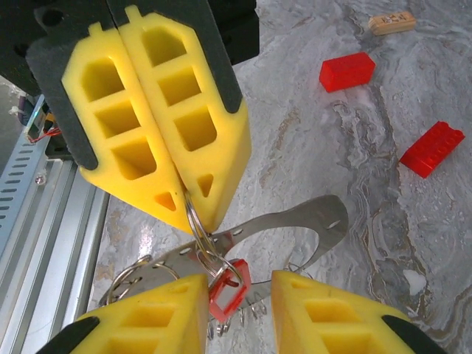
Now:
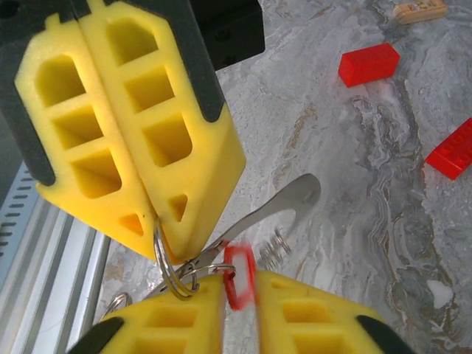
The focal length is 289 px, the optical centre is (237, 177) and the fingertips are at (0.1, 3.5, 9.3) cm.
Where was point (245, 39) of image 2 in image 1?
[243, 44]
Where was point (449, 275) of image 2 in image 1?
[422, 264]
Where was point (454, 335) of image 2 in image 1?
[428, 318]
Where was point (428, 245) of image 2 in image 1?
[403, 238]
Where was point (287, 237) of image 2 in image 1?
[274, 233]
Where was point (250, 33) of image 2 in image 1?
[248, 39]
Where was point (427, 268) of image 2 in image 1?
[403, 258]
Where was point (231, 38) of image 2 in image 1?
[231, 43]
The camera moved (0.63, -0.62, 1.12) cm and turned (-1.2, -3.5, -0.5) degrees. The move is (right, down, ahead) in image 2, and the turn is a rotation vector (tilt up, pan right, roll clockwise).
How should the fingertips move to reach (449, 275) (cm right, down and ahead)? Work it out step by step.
Same point in image 1: (422, 264)
Lens distortion: small
Without the rotation = (422, 264) rotated by (1.2, 3.5, 0.5) degrees = (446, 263)
Parallax in y = 263 − 275 = -12 px
Pixels from centre = 263 − 177 = 86 px
Depth = (focal length × move down − pixels from centre × move ahead) / parallax = (289 × (-0.62) − 86 × 1.12) / (-12) = (-179.18 − 96.32) / (-12) = -275.5 / (-12) = 23.0 cm
Right of the camera ≈ 17.2 cm
Down from the camera ≈ 7.9 cm
From the fingertips = (right, down, depth) − fingertips = (17.2, 7.9, 23.0) − (0.1, 3.5, 9.3) = (17.1, 4.4, 13.7) cm
Between the fingers? no
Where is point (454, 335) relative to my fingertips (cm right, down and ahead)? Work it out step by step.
Same point in image 1: (428, 318)
Lens distortion: small, but the parallax is too slight for a reliable depth
Depth ≈ 21.7 cm
Right of the camera ≈ 16.5 cm
Down from the camera ≈ 12.0 cm
From the fingertips = (right, down, depth) − fingertips = (16.5, 12.0, 21.7) − (0.1, 3.5, 9.3) = (16.4, 8.5, 12.4) cm
Between the fingers? no
